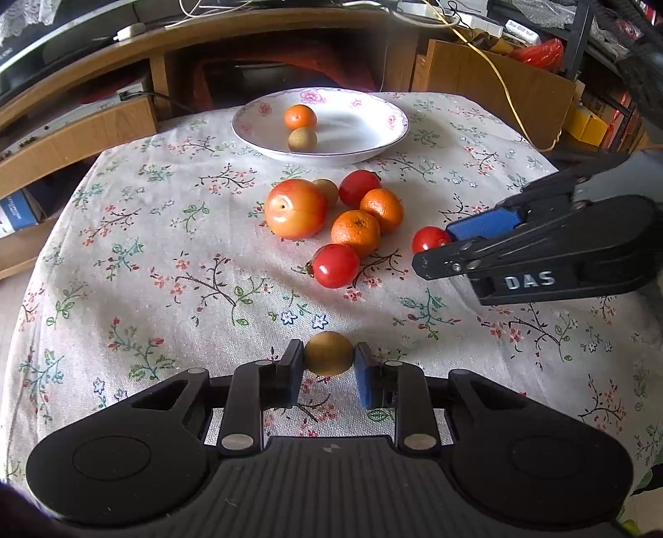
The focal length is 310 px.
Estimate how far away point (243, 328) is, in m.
0.177
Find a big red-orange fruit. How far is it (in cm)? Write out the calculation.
Position in the image: (295, 209)
Edge pixels: (265, 201), (325, 218)
Size in the image = √((325 - 265)² + (218 - 201)²) = 62 px
Actual size ≈ 4.3 cm
Depth = focal length × actual size / size in the image = 310 × 4.3 / 62 = 21.5 cm
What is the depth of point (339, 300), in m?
0.194
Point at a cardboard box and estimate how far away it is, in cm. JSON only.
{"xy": [497, 83], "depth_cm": 42.1}
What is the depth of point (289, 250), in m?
0.218
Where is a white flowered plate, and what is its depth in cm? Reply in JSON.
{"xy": [365, 103], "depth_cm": 33.6}
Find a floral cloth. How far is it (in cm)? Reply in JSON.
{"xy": [165, 289], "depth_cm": 18.8}
